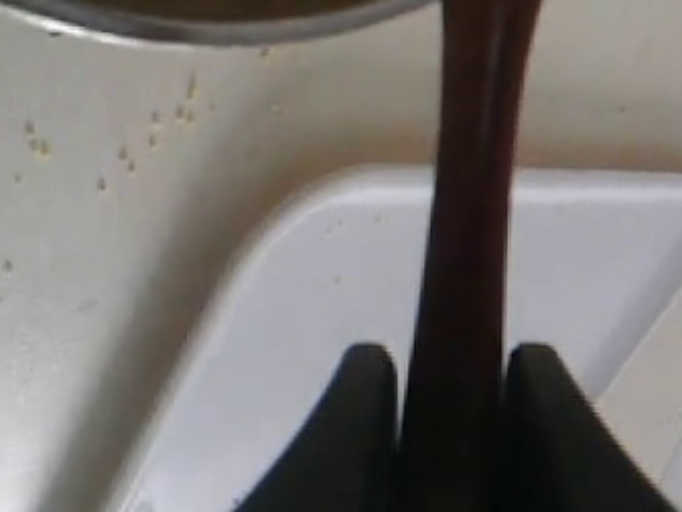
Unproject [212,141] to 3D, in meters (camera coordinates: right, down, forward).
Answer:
(-0.028, -0.025, 0.223)

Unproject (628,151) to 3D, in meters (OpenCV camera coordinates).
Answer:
(0.099, -0.036, 0.335)

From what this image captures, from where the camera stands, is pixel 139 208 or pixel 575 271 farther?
pixel 575 271

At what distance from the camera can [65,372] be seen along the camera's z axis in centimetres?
24.9

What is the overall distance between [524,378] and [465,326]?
0.034 ft

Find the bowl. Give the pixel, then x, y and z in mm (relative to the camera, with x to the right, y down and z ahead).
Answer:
[216,13], at (-14, -28, 116)

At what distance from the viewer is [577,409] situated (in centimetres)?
10.0

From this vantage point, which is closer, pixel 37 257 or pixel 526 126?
pixel 37 257

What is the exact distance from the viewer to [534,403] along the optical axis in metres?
0.10

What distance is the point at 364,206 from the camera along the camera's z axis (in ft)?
0.88

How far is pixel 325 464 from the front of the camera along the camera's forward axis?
9.1 cm

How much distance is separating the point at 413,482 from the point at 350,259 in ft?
0.59

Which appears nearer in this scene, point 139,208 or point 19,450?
point 139,208

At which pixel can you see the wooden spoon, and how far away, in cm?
(490,13), 10.0 cm

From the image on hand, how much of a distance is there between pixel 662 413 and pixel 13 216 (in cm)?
45.1

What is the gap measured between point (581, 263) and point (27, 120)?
0.23m

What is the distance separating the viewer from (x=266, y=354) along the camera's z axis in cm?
29.0

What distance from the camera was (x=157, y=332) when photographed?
0.26 metres

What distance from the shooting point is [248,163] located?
23.5 cm
